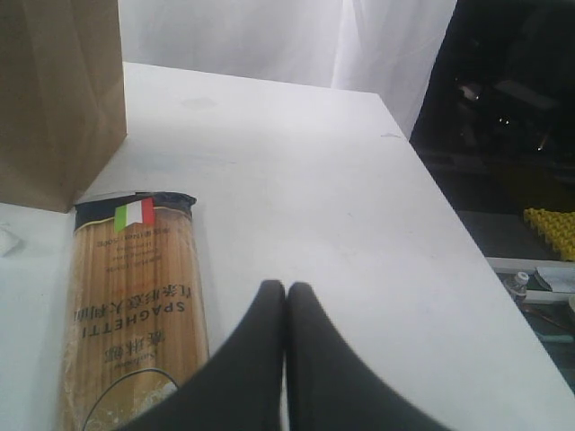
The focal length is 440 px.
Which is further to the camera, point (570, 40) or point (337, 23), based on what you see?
point (570, 40)

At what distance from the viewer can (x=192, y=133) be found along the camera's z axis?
0.558 m

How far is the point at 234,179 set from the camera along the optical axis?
1.581 feet

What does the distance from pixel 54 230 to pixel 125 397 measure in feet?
0.638

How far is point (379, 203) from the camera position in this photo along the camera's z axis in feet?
1.580

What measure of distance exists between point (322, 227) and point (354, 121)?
28.1 cm

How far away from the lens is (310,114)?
66.1 centimetres

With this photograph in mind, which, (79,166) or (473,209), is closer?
(79,166)

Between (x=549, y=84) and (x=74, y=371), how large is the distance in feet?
8.494

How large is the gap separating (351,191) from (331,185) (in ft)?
0.077

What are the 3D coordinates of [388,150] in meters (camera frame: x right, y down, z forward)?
(0.138, -0.062, 0.597)

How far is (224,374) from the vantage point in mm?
73

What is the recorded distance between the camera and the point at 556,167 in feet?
7.567

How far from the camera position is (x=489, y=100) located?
234.4 centimetres

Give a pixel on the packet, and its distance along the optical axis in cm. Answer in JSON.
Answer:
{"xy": [136, 305], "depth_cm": 28.6}

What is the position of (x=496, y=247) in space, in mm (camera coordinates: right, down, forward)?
(757, 182, 1608)

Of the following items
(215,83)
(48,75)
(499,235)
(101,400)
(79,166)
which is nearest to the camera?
(101,400)

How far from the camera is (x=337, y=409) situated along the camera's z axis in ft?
0.209
